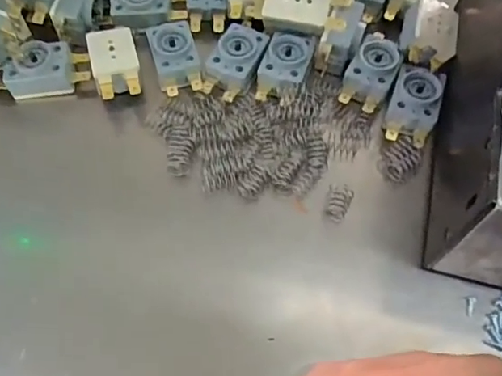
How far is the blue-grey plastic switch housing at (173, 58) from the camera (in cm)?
30.4
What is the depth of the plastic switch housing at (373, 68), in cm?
29.7
